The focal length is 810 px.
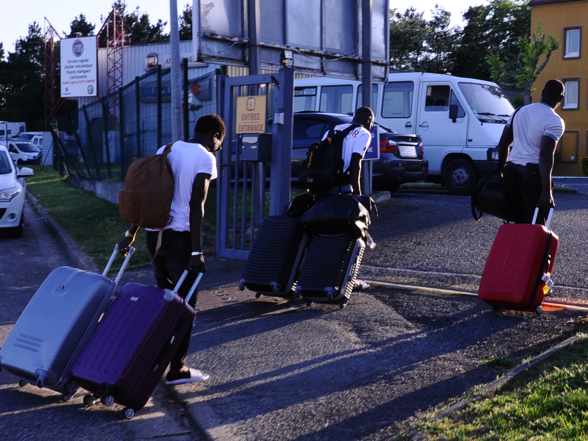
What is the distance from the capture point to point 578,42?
40.0m

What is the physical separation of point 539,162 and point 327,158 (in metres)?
2.10

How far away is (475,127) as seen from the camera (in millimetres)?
15710

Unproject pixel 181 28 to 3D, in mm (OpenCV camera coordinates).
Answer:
(-9325, -16016, 68285)

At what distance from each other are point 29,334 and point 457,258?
5.63m

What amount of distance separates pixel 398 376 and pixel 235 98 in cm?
517

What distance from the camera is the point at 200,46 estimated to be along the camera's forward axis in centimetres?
926

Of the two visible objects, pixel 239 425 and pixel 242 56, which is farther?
pixel 242 56

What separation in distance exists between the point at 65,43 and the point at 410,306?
54.9 m

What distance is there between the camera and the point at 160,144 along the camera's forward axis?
14467 mm

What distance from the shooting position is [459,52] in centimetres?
5145

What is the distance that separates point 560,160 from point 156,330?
38589 mm

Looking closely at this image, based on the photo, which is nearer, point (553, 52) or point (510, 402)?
point (510, 402)

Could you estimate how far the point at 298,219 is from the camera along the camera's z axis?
7466 mm

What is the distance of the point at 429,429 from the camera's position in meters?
4.02

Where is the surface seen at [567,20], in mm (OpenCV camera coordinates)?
(13789, -10106, 40100)

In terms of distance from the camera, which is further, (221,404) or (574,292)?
(574,292)

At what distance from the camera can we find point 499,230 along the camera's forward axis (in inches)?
250

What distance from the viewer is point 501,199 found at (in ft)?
22.0

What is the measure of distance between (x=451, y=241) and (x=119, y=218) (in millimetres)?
6649

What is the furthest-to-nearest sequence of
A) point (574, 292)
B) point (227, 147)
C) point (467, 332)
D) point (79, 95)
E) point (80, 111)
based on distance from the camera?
point (79, 95) > point (80, 111) > point (227, 147) > point (574, 292) > point (467, 332)

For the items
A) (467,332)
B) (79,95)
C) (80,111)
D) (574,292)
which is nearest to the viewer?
(467,332)

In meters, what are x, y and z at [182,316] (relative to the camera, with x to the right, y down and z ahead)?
(-0.63, 0.54, 4.65)
